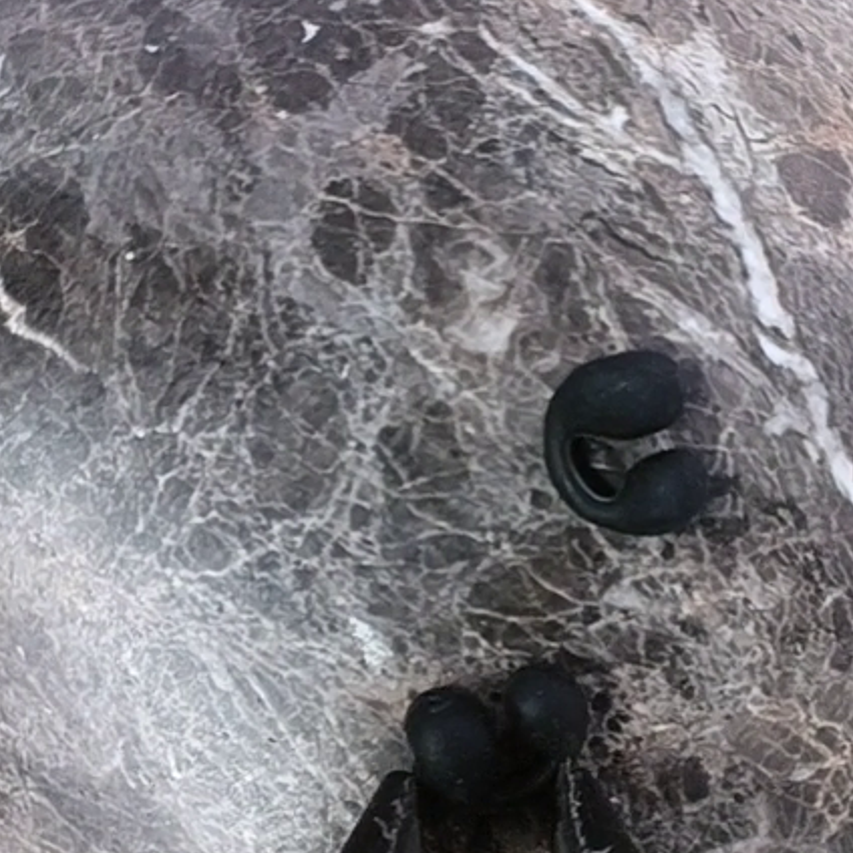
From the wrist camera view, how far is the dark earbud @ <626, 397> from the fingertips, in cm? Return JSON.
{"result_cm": 6.2}
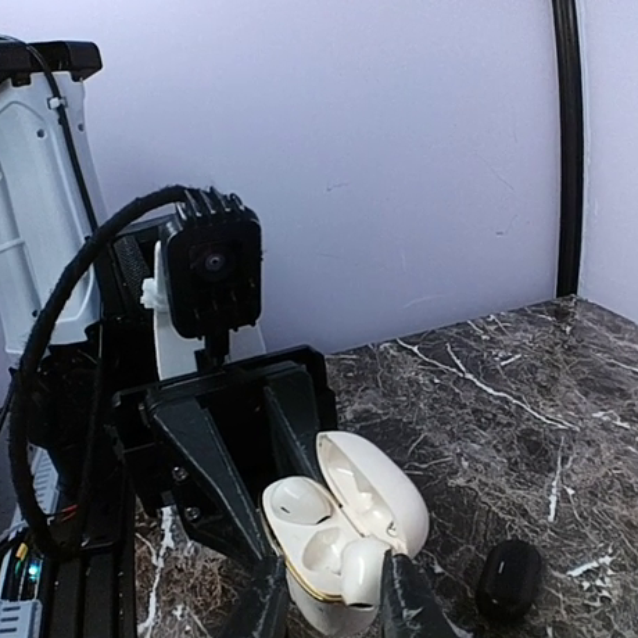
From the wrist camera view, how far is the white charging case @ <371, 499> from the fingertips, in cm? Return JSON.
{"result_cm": 3.5}
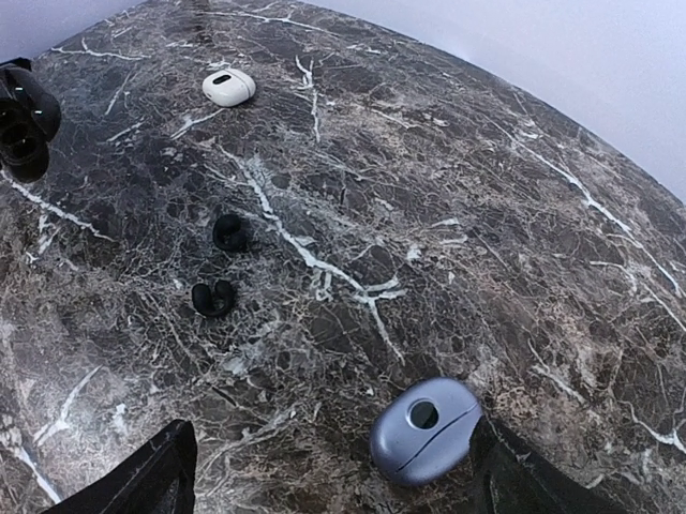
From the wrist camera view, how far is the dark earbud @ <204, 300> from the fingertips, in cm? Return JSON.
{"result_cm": 14.2}
